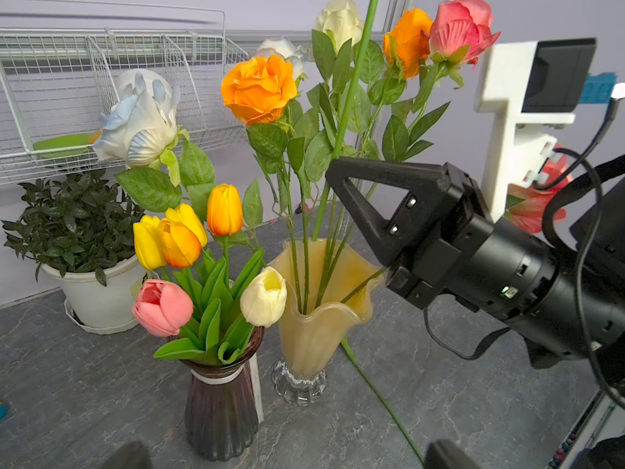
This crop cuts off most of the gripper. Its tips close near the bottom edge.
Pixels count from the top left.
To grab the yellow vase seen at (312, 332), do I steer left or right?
Right!
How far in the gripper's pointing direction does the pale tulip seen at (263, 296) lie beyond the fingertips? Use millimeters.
137 mm ahead.
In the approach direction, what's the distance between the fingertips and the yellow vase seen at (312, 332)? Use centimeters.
Estimated 25.0 cm.
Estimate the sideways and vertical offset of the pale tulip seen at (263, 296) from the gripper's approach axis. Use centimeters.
The in-plane displacement from the gripper axis to the pale tulip seen at (263, 296) amounts to 1.3 cm left and 3.0 cm down.
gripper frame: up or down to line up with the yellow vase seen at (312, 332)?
For pointing at the yellow vase seen at (312, 332), the required vertical shift in the gripper's own frame is down.
